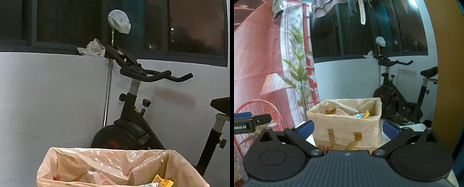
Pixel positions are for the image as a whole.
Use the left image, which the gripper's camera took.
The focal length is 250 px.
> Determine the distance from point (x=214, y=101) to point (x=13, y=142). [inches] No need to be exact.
44 in.
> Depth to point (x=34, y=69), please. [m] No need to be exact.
1.42 m.
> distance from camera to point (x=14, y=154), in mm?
1309 mm.
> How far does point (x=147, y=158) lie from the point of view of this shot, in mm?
571 mm.
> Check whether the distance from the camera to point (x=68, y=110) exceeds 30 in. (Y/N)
Y.
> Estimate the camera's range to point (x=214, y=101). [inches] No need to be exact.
50 in.
